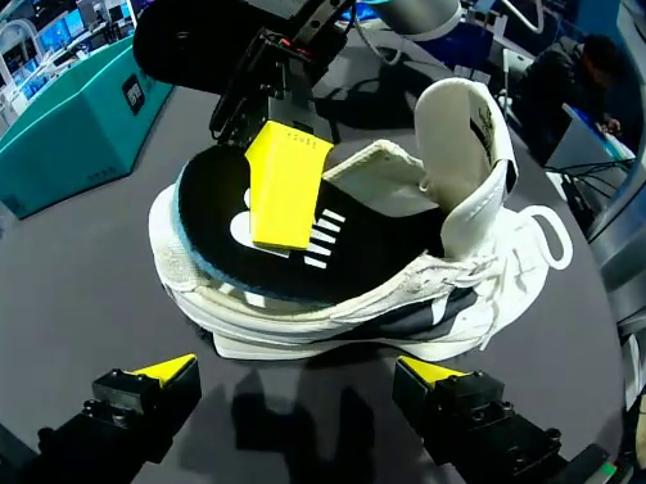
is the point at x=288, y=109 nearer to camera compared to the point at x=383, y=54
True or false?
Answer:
true
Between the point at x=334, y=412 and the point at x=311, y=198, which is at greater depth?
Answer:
point at x=334, y=412
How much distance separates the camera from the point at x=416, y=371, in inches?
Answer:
3.5
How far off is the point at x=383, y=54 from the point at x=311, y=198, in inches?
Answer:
23.6
